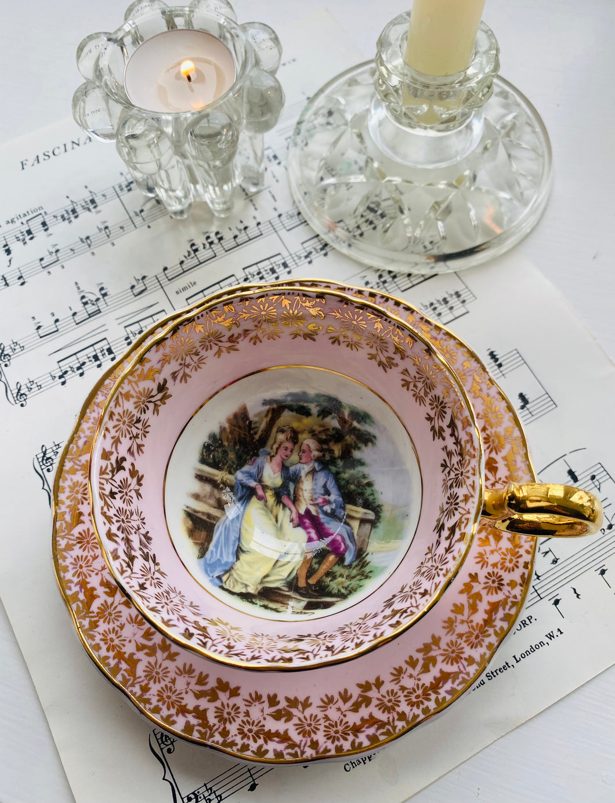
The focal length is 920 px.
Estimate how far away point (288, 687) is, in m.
0.273
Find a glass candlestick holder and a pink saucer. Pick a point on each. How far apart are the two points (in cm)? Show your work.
Glass candlestick holder: pixel (421, 162), depth: about 33.2 cm
Pink saucer: pixel (324, 690), depth: about 27.2 cm
Offset across the image: about 17.6 cm
Depth offset = 33.2 - 27.2 = 6.0 cm
Distance = sqrt(offset across the image^2 + depth offset^2) = sqrt(17.6^2 + 6.0^2) = 18.6 cm
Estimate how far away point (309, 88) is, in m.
0.361
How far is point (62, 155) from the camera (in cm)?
35.5
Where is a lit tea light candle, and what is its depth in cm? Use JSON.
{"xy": [178, 71], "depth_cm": 31.2}
